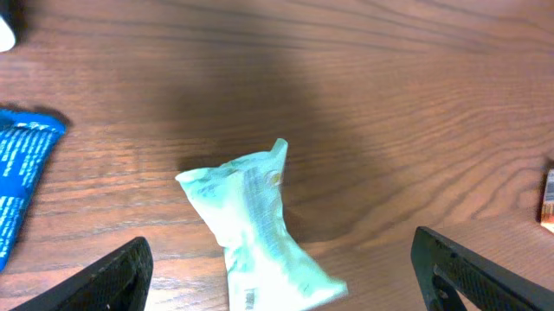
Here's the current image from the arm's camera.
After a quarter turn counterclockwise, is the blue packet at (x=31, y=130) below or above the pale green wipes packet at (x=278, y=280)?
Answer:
below
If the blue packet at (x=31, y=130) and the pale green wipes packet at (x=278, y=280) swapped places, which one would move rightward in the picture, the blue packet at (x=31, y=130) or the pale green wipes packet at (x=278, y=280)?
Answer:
the blue packet
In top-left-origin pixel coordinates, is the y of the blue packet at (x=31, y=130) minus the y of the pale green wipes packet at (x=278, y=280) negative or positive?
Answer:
negative
